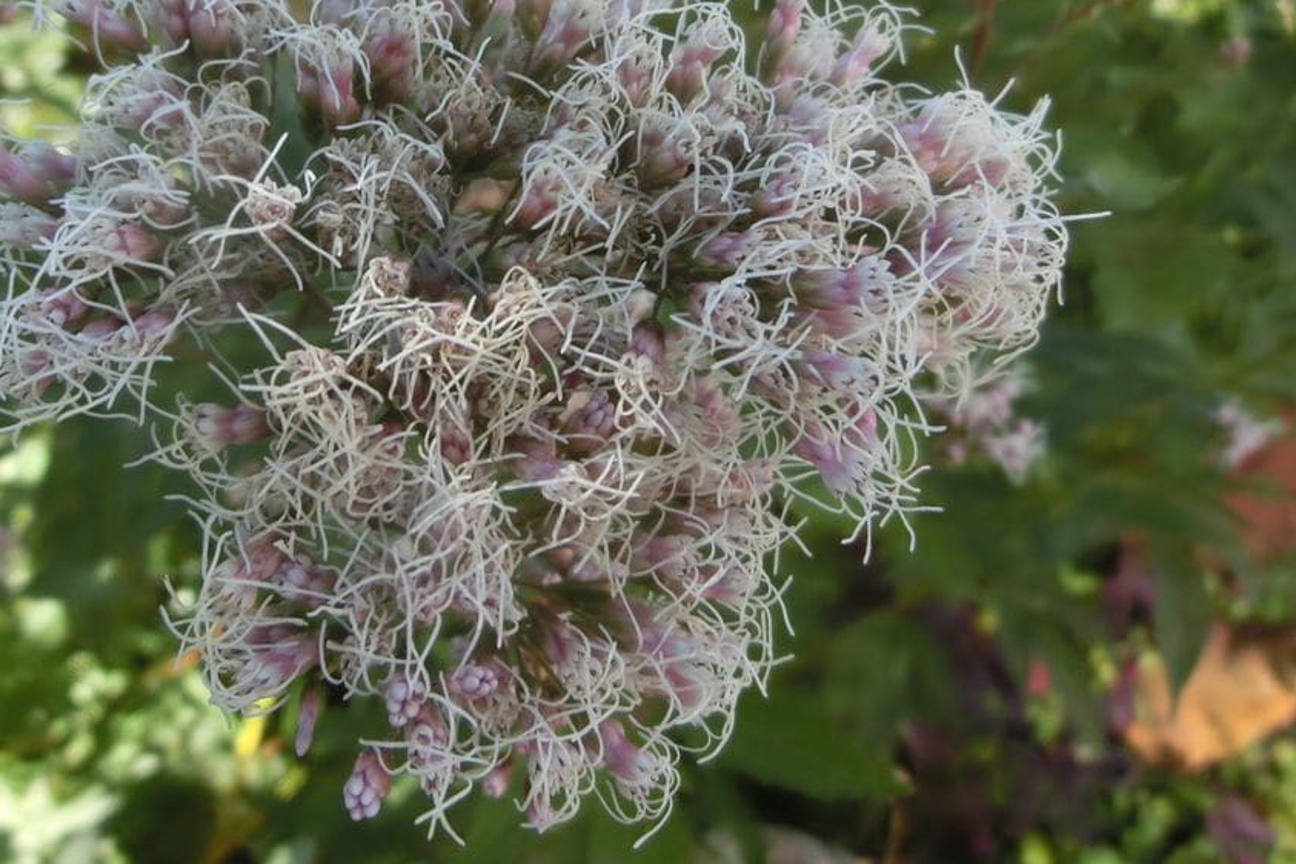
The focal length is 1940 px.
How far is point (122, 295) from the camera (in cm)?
17.0
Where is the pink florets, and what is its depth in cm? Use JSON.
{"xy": [500, 319], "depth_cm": 16.2}
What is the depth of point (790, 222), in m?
0.17
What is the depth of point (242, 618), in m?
0.17
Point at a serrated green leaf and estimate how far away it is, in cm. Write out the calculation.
Pixel: (803, 752)
Opposite edges: (735, 726), (900, 790)
Span in pixels = sqrt((900 - 735)^2 + (790 - 726)^2) = 177 px
Actual span: about 1.9 cm
Depth = focal length * actual span / span in pixels = 1940 * 1.9 / 177 = 20.8 cm
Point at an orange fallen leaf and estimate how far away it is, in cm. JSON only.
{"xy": [1246, 691], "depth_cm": 37.3}
